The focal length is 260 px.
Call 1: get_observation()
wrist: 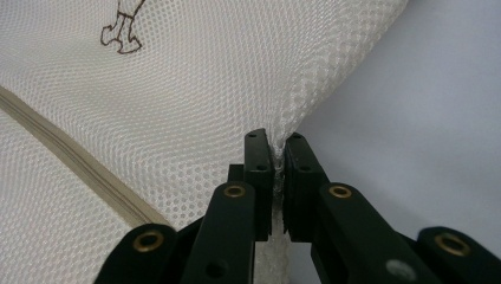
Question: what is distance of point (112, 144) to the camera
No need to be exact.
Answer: Looks like 6 in.

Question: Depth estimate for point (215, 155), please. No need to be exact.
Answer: 5 in from the camera.

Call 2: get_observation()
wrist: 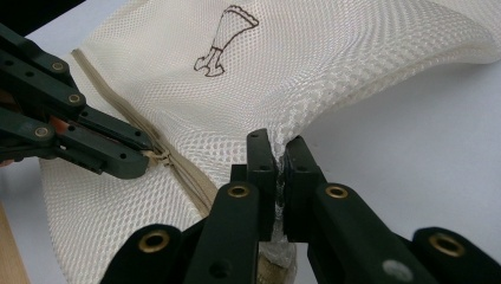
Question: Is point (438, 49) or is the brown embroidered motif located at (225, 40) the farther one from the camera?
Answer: The brown embroidered motif located at (225, 40), by depth.

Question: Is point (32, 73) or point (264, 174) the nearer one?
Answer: Should be point (264, 174).

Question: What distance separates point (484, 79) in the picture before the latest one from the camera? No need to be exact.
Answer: It's about 5 in away.

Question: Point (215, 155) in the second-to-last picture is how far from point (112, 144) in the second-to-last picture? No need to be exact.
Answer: About 3 in.

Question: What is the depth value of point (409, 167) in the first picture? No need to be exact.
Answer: Its depth is about 5 in.

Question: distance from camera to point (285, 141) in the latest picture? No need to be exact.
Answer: Looks like 4 in.

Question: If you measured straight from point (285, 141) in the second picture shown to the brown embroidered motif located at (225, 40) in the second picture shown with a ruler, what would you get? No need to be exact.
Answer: They're about 7 in apart.

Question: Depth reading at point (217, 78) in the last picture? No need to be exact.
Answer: Estimated at 9 in.

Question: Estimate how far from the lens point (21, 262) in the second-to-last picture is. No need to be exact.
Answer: About 6 in.

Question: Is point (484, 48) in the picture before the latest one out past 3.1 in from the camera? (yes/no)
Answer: Yes

